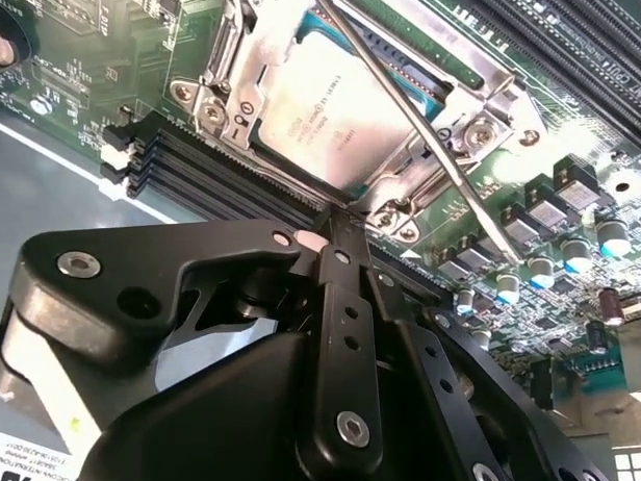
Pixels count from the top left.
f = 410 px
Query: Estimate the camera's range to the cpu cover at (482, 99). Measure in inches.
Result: 4.2
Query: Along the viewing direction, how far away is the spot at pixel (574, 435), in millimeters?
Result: 178
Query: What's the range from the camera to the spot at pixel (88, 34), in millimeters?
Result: 133
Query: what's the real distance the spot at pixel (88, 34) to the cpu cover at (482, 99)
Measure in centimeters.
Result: 12.4
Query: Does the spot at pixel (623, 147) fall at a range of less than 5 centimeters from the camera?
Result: no
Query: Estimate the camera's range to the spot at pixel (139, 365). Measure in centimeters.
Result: 6.8
